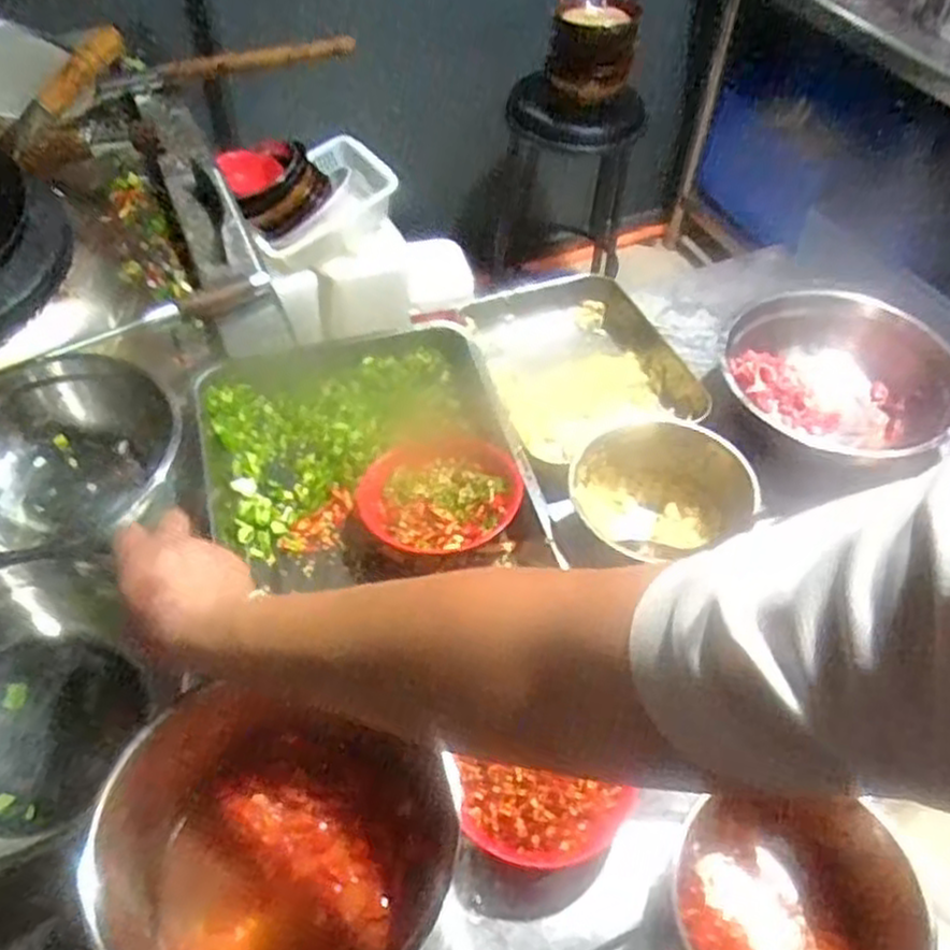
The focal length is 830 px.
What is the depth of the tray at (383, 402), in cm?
77.8
